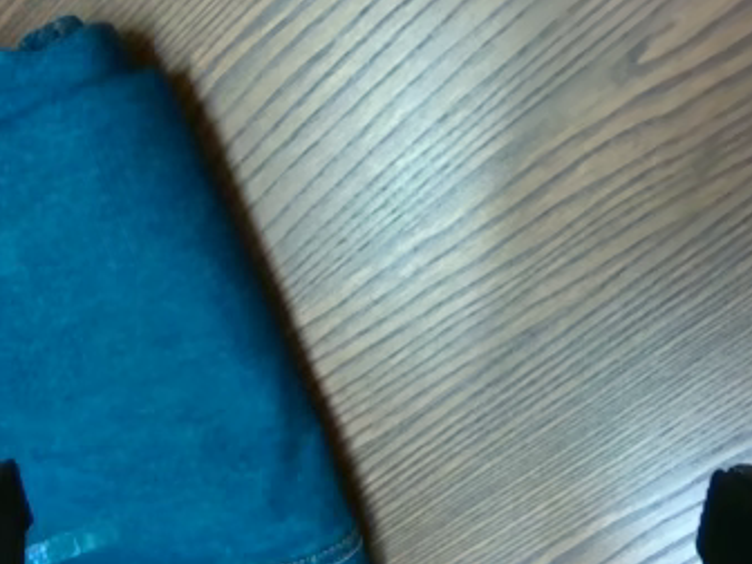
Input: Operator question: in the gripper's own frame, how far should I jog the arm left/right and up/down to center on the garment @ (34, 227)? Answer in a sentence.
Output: It's 5.6 in to the left and 2.1 in down in the gripper's frame.
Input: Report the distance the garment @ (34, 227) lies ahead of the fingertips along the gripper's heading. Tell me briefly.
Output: 8.3 in along the approach axis.
